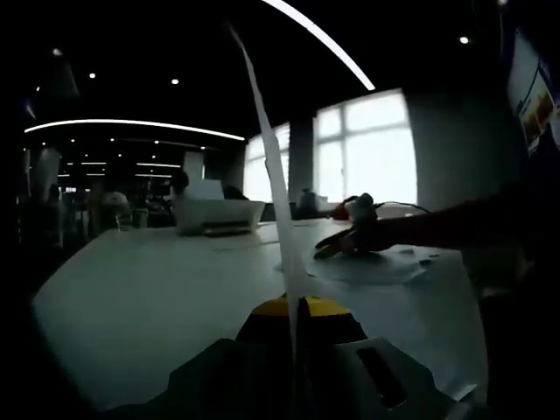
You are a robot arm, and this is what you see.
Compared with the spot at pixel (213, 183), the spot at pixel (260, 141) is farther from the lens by 3.3 m.
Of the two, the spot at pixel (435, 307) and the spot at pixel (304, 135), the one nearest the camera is the spot at pixel (435, 307).
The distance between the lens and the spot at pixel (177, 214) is 0.7 m.
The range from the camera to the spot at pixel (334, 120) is 2.9 m.
